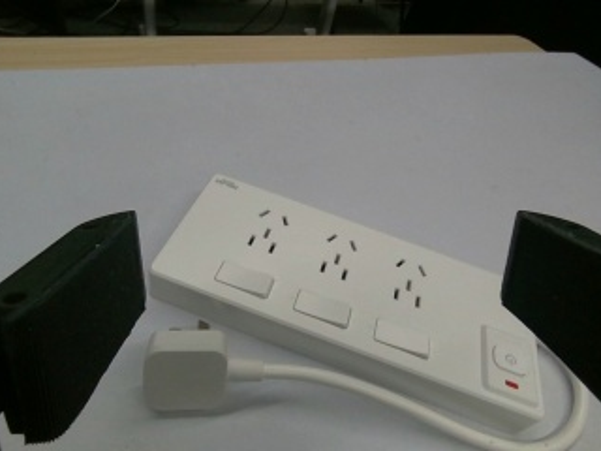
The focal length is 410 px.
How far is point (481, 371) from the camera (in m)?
0.210
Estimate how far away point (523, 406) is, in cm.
20.1
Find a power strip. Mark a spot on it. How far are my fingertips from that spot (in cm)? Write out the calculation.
Where the fingertips would meet: at (333, 233), depth ≈ 11.2 cm
Power strip: at (389, 311), depth ≈ 22.4 cm
Forward = object depth − fingertip depth = 22.4 − 11.2 = 11.2 cm
Right of the fingertips ≈ 4.1 cm
Down from the fingertips ≈ 4.5 cm
Total distance = √(forward² + right² + down²) = √(11.2² + 4.1² + 4.5²) = 12.7 cm
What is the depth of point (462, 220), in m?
0.317
